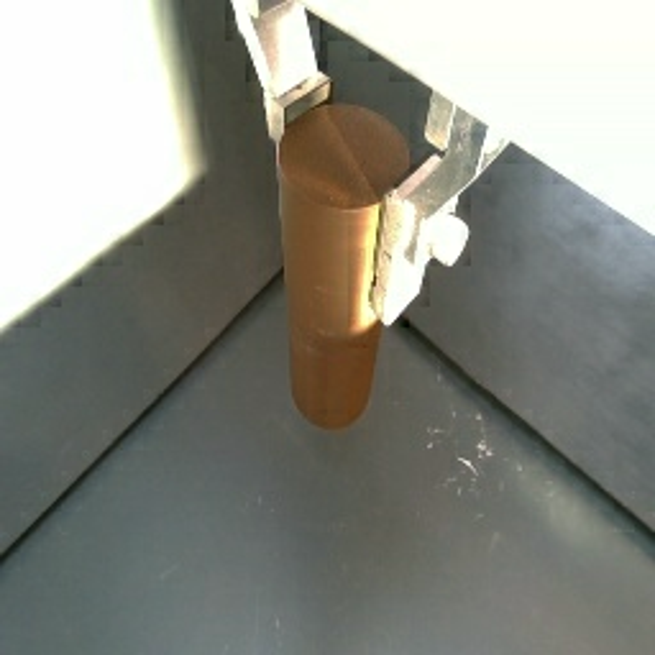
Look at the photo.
front-most of the point at (29, 520), the point at (405, 98): The point at (29, 520)
front-most of the point at (472, 628), the point at (569, 262): The point at (472, 628)
camera range to the point at (182, 497): 25 centimeters
camera range to the point at (95, 551): 23 centimeters
the point at (372, 484) distance from lens: 25 centimeters
